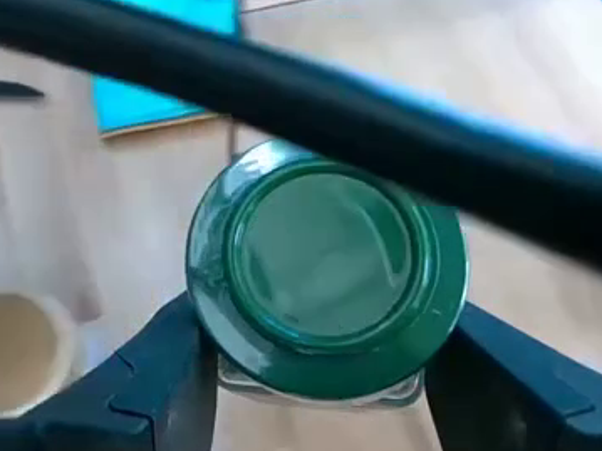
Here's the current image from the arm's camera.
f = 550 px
more remote of the spot at pixel (x=311, y=173) and the spot at pixel (x=76, y=311) - the spot at pixel (x=76, y=311)
more remote of the spot at pixel (x=282, y=316) and the spot at pixel (x=76, y=183) - the spot at pixel (x=76, y=183)
the spot at pixel (x=19, y=67) ↔ the spot at pixel (x=311, y=173) distance - 413 mm
the spot at pixel (x=19, y=67) depth (from camera) - 410 mm
the spot at pixel (x=148, y=188) camera range - 385 mm
the spot at pixel (x=17, y=76) depth value - 408 mm
true distance the spot at pixel (x=76, y=183) to the spot at pixel (x=282, y=316) - 340 mm
